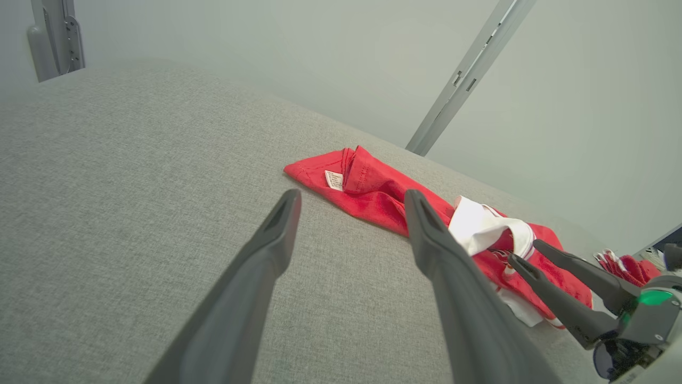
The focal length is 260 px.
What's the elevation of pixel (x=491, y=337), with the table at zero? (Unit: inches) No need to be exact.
around 6 inches

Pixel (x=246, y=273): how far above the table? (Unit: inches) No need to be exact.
around 5 inches

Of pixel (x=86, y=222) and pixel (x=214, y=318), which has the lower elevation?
pixel (x=86, y=222)

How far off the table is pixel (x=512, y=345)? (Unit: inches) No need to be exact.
around 6 inches

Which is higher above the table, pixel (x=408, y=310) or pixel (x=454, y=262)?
pixel (x=454, y=262)

